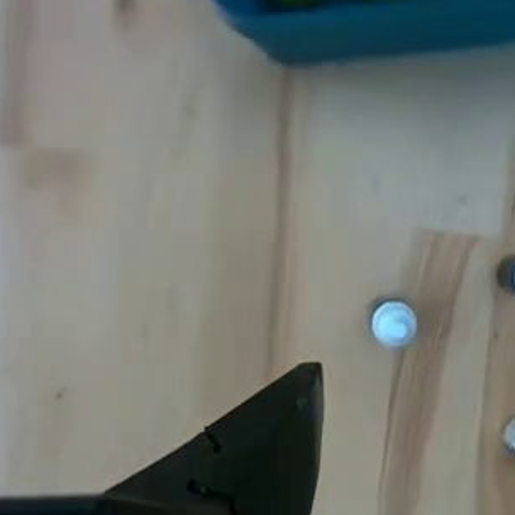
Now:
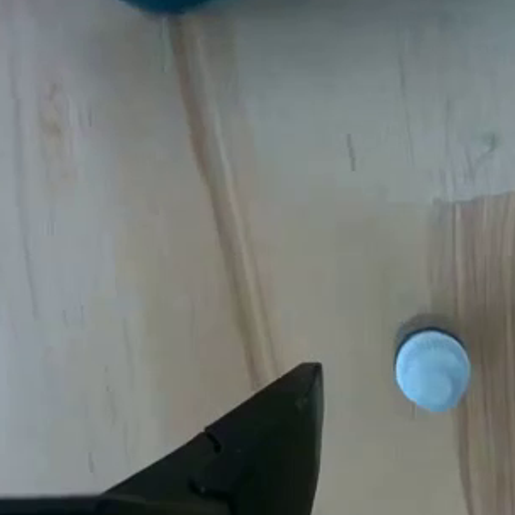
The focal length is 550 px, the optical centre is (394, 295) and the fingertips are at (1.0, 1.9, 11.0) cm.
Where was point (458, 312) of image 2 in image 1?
[415, 297]
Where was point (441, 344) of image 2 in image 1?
[404, 309]
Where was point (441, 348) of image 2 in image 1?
[405, 311]
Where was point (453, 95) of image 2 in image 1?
[447, 167]
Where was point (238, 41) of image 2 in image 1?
[320, 94]
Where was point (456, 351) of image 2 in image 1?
[412, 316]
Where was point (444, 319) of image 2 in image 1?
[407, 298]
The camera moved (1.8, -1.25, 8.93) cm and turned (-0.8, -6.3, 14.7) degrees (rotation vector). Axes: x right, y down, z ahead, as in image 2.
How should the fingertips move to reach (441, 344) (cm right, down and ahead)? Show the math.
Same point in image 1: (404, 309)
Lens distortion: small
With the camera's turn undone = (404, 309) rotated by (0.8, 6.3, -14.7) degrees = (466, 291)
Shift in y = 291 - 344 = -53 px
Pixels from centre = 291 - 295 = -4 px
Depth = (focal length · move down - pixels from centre · move ahead) / shift = (550 · (-1.25) - (-4) · 8.93) / (-53) = (-687.5 - (-35.72)) / (-53) = -651.78 / (-53) = 12.3 cm
Right of the camera = (x - centre x) · depth / focal length = (441 - 394) · 12.3 / 550 = 1.1 cm
Down from the camera = (y - centre y) · depth / focal length = (344 - 295) · 12.3 / 550 = 1.1 cm
Offset = (right, down, depth) - fingertips = (1.1, 1.1, 12.3) - (1.0, 1.9, 11.0) = (0.1, -0.8, 1.3) cm
Between the fingers? no
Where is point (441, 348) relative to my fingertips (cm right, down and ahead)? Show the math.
Same point in image 1: (405, 311)
Lens distortion: small
With the camera's turn undone = (405, 311) rotated by (0.8, 6.3, -14.7) degrees = (468, 292)
Shift in y = 292 - 348 = -56 px
Pixels from centre = 292 - 295 = -3 px
Depth = (focal length · move down - pixels from centre · move ahead) / shift = (550 · (-1.25) - (-3) · 8.93) / (-56) = (-687.5 - (-26.79)) / (-56) = -660.71 / (-56) = 11.8 cm
Right of the camera = (x - centre x) · depth / focal length = (441 - 394) · 11.8 / 550 = 1.0 cm
Down from the camera = (y - centre y) · depth / focal length = (348 - 295) · 11.8 / 550 = 1.1 cm
Offset = (right, down, depth) - fingertips = (1.0, 1.1, 11.8) - (1.0, 1.9, 11.0) = (0.0, -0.8, 0.8) cm
Between the fingers? maybe
